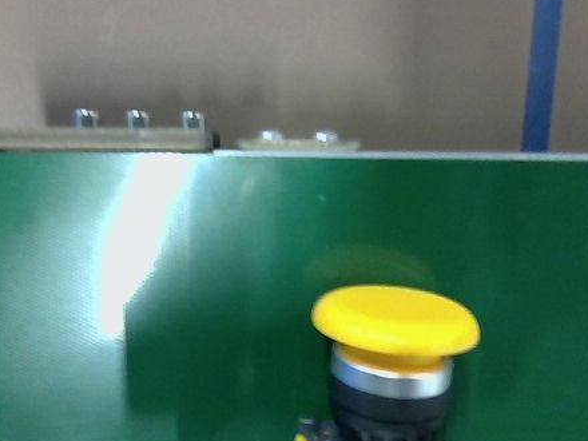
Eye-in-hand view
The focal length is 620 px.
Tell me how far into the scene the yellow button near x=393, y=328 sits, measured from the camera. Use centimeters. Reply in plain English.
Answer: Measured from the camera, the yellow button near x=393, y=328 is 15.7cm away.
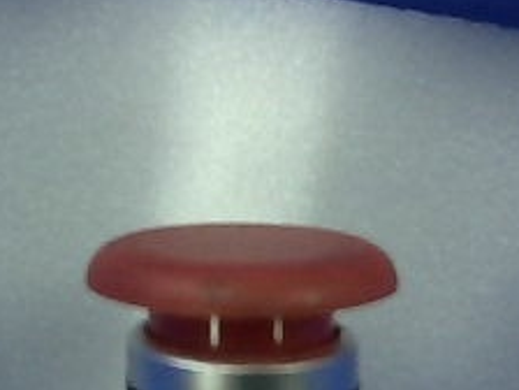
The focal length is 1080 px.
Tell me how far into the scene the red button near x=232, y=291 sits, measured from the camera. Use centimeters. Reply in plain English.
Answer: Measured from the camera, the red button near x=232, y=291 is 13.7cm away.
